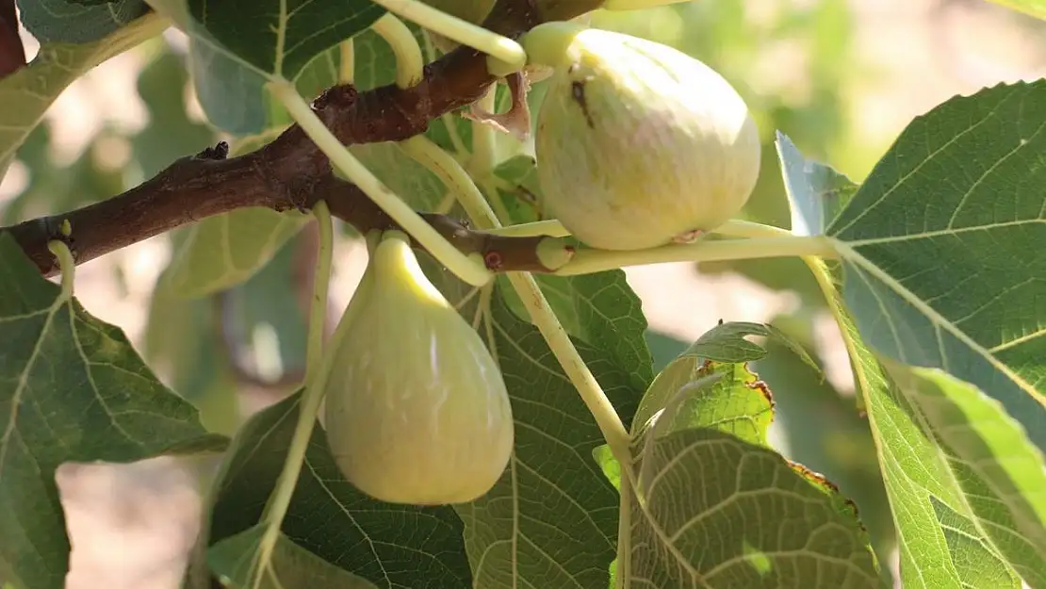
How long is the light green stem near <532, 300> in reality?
102 mm
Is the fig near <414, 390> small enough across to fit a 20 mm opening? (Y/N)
N
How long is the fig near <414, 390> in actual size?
60 mm
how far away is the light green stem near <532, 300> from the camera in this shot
383 mm
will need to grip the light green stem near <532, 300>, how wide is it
5 mm
